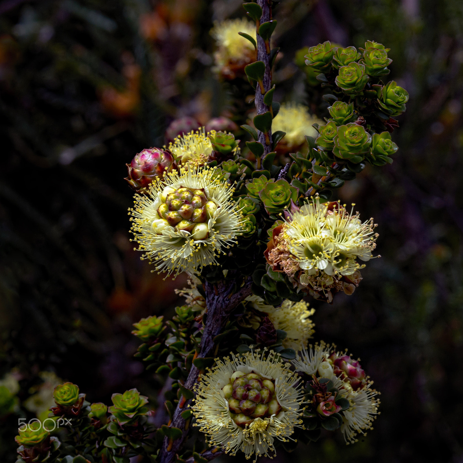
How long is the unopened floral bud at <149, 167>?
15 mm
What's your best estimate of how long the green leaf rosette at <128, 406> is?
12 mm
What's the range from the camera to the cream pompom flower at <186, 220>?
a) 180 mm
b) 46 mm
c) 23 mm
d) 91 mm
a
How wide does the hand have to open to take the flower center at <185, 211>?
16 mm
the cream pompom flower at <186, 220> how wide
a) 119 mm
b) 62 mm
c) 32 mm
c
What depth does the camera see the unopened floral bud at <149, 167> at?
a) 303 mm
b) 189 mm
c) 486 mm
b
